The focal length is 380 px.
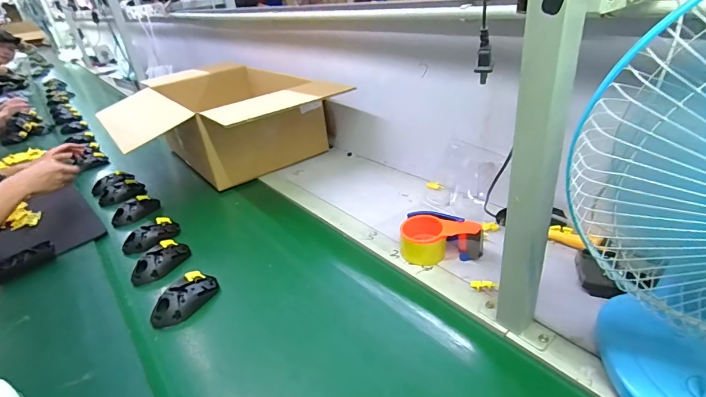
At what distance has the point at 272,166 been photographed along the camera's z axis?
1.082 metres

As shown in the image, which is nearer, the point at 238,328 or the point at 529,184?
the point at 529,184

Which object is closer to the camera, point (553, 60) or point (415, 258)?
point (553, 60)

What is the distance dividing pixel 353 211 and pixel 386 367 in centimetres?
41.6

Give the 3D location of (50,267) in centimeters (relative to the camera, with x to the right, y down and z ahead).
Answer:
(-62.6, 14.4, 79.5)

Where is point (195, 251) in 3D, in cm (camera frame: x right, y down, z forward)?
(-33.1, 11.0, 80.3)

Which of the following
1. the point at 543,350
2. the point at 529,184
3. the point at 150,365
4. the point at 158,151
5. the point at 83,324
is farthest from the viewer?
the point at 158,151

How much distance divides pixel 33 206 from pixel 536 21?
1255 millimetres

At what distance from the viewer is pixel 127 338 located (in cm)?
60.3

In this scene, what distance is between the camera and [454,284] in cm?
62.8

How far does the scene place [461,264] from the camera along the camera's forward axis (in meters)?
0.668

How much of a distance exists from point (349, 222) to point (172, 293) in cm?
36.4

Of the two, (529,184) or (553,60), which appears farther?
(529,184)

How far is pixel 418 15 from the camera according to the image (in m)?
0.782

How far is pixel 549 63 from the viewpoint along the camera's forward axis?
0.353 m

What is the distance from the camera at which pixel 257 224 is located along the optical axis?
870mm

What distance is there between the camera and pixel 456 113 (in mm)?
819

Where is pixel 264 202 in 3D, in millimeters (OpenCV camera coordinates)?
(-219, 11, 953)

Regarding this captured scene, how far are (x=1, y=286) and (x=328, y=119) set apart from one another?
85.1cm

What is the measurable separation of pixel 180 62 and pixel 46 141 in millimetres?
826

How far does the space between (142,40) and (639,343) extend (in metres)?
2.388

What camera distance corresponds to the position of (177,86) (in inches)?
53.11

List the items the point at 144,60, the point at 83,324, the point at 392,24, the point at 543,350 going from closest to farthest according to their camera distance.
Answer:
the point at 543,350
the point at 83,324
the point at 392,24
the point at 144,60
